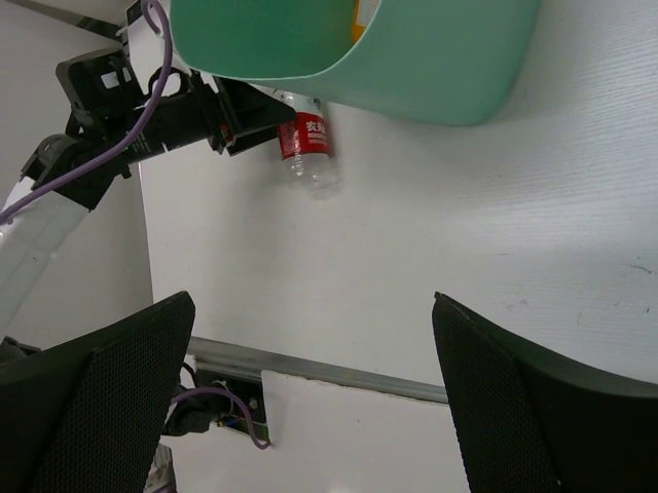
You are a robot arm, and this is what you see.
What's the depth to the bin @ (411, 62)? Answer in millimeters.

around 251 mm

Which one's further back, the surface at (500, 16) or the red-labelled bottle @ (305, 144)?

the red-labelled bottle @ (305, 144)

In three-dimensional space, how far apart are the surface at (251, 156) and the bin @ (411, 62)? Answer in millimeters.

around 436 mm

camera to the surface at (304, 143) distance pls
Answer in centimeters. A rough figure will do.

around 52 cm

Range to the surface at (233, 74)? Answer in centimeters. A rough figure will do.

around 31 cm

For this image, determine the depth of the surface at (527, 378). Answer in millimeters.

around 76 mm

